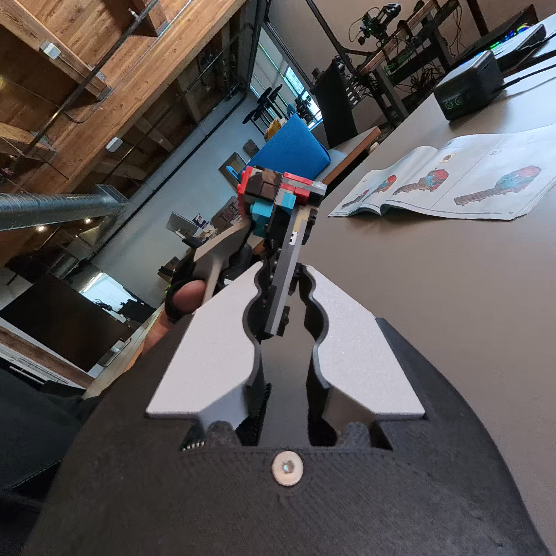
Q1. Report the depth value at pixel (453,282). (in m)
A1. Looks like 0.2m.

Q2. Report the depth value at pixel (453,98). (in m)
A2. Looks like 0.4m.

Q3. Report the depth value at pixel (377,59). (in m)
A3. Looks like 2.3m.

